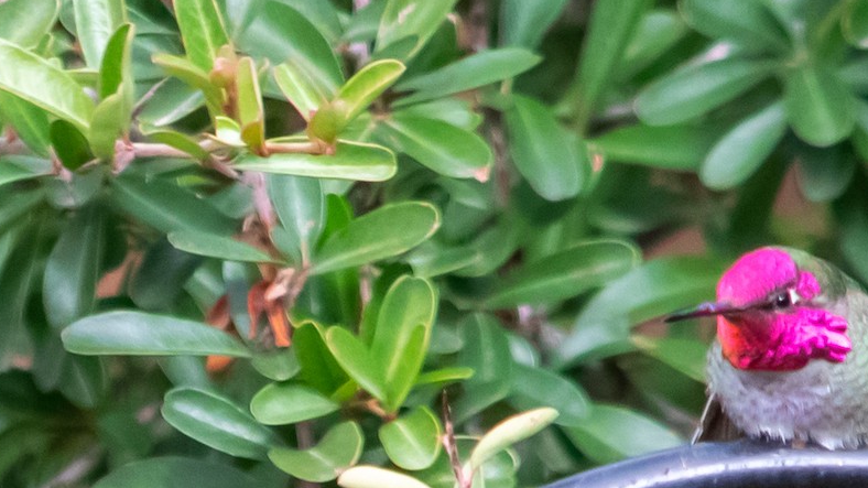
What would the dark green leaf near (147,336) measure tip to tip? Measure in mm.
~32 millimeters
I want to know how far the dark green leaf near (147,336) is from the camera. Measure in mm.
~371 millimeters
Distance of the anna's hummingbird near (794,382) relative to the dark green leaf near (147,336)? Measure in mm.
~123 millimeters
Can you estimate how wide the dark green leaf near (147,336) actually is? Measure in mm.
~7 millimeters
